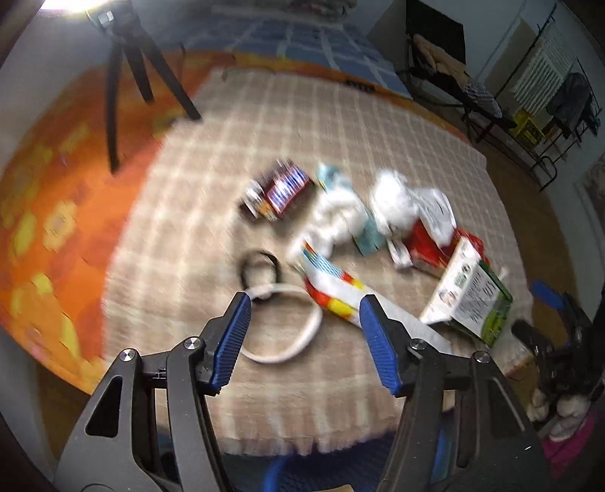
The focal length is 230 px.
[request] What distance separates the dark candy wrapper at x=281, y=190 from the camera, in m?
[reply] That's 0.219 metres.
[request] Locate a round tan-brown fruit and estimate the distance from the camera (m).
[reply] I don't see the round tan-brown fruit anywhere in the frame.
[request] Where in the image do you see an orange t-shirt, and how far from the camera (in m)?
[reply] I can't answer that: there isn't an orange t-shirt in the photo.
